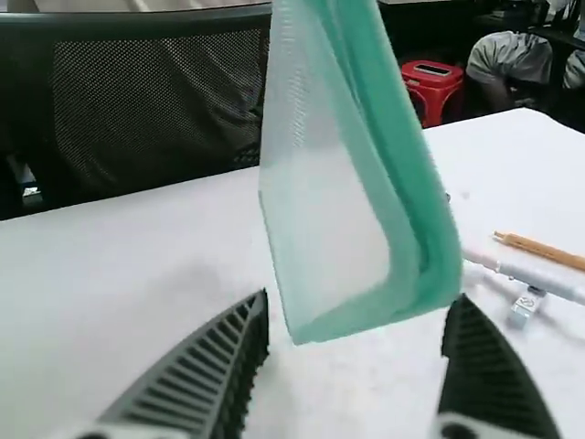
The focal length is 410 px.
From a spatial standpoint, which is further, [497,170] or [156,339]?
[497,170]

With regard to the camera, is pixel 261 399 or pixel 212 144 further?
pixel 212 144

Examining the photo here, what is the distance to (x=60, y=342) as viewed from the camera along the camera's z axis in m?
0.337

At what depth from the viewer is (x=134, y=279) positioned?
0.392m

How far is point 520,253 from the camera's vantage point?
1.320 feet

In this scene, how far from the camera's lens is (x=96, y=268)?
0.406 m

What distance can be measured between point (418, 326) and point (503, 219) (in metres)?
0.186

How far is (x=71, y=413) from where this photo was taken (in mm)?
287

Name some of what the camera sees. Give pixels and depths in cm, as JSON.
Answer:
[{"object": "white pen", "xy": [526, 273], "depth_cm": 36.1}]

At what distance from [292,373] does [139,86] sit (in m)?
0.388

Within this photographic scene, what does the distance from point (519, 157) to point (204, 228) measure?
0.418 metres

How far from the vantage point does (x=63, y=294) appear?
1.246 feet

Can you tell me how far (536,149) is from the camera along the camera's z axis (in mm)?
564

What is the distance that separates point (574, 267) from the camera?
0.385 meters

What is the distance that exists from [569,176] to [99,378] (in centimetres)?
54.9

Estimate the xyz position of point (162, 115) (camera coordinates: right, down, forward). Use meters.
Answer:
(-0.168, -0.134, 0.539)

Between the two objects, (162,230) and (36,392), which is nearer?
(36,392)

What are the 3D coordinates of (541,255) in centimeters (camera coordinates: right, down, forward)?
(24.1, 3.5, 40.0)
